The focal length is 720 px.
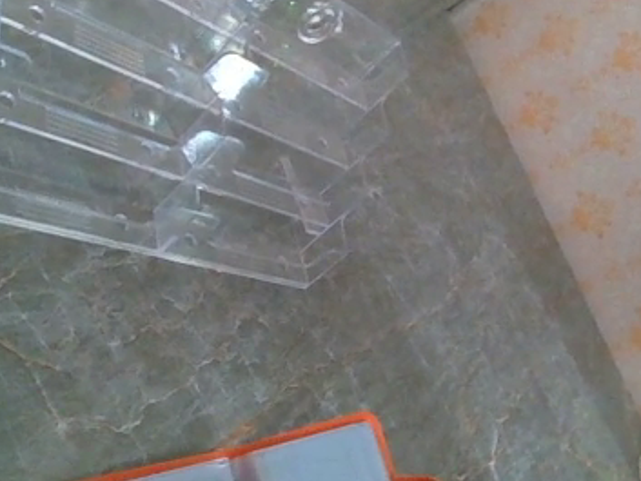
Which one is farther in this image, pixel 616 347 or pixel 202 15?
pixel 616 347

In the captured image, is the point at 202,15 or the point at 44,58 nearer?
the point at 44,58

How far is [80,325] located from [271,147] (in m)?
0.125

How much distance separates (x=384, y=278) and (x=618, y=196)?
0.444m

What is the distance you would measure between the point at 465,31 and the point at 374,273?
0.576m

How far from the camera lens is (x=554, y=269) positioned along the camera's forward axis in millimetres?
712

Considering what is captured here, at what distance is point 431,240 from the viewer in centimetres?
52.7

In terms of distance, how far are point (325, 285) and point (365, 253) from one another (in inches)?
2.27

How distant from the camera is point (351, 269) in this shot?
1.392ft

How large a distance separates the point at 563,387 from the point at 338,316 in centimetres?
28.5

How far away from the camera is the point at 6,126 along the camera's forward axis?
0.266 metres

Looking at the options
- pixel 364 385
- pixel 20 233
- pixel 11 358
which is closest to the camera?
pixel 11 358

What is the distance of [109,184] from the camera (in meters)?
0.300

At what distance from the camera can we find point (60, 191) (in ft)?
0.928

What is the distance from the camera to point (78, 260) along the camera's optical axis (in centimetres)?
27.9

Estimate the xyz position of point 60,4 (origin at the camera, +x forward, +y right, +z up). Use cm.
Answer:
(25.3, -9.3, 8.5)

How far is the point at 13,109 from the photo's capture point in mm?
258

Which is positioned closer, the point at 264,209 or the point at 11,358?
the point at 11,358

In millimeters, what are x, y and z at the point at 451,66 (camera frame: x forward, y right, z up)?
(770, 143, 191)

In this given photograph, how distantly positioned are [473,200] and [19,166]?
439 mm

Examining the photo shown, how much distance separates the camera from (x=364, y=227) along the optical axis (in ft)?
1.506

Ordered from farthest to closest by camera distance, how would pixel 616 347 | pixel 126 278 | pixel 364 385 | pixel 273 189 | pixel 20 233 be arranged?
pixel 616 347 > pixel 364 385 > pixel 273 189 > pixel 126 278 > pixel 20 233

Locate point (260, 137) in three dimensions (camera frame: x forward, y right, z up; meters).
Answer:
(0.336, -0.028, 0.049)
